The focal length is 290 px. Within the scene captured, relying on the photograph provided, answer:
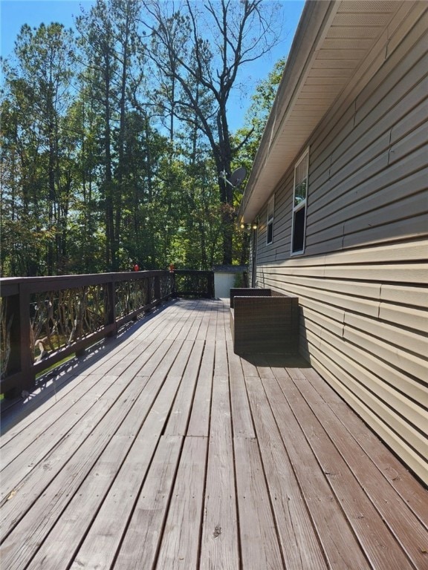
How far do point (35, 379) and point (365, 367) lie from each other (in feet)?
8.07

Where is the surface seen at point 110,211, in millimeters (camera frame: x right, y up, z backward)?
(-4946, 3492, -13797)

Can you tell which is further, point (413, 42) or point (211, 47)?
point (211, 47)

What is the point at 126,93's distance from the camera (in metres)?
14.3

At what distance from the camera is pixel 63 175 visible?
1467 centimetres

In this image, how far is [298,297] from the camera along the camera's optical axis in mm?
3414

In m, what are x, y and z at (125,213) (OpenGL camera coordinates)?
(-4.31, 3.48, -14.04)

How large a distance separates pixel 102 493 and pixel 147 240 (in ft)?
42.0

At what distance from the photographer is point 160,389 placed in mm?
2324

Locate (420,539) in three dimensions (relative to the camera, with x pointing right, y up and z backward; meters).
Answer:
(0.75, -0.93, -1.06)

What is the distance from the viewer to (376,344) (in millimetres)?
1771

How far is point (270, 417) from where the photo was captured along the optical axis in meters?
1.91

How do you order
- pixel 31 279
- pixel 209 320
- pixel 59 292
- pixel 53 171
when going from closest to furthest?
pixel 31 279
pixel 59 292
pixel 209 320
pixel 53 171

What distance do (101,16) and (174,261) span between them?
1188cm

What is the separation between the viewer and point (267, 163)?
4.15 m

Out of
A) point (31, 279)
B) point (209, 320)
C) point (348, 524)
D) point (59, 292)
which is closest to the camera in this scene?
point (348, 524)

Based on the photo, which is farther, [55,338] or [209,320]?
[209,320]

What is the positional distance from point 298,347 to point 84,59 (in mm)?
17083

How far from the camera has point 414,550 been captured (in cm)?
101

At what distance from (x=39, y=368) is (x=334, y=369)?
7.87 ft

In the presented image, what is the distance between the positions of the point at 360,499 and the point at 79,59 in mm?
18449

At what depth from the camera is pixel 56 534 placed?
1.05 meters
